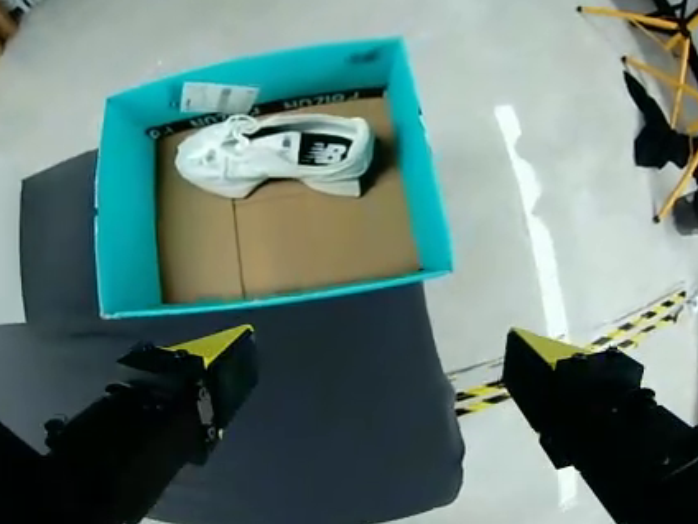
i need the depth for the point at x=293, y=150
[inches]

16.2

i need the depth for the point at x=241, y=241
[inches]

19.3

i need the depth for the point at x=246, y=256
[inches]

19.2

i need the depth for the point at x=514, y=493
[inches]

47.0

i need the depth for the point at x=443, y=93
[inches]

51.5

